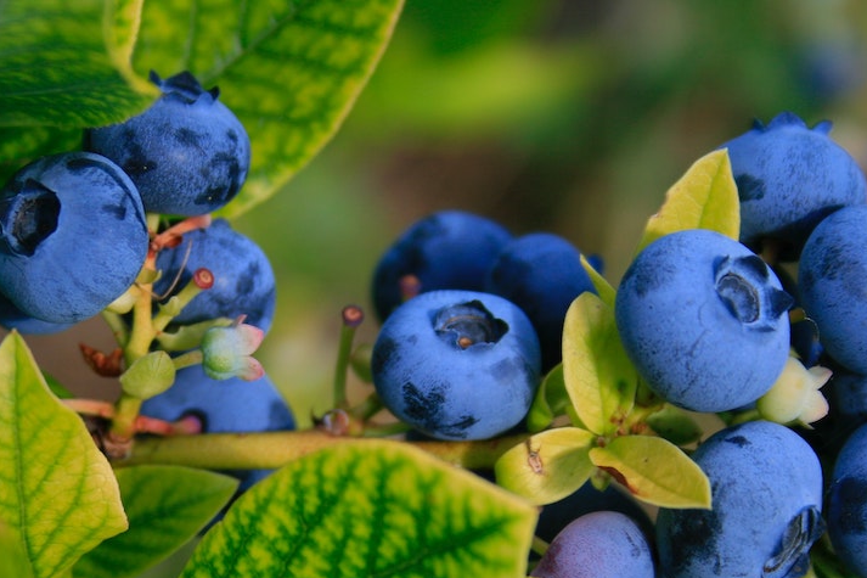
the blueberry at (704,320) distance from viewpoint - 5.6 in
dist the blueberry cluster at (117,247) to the blueberry at (704,320) - 2.0 in
depth of the blueberry cluster at (117,247) - 5.7 in
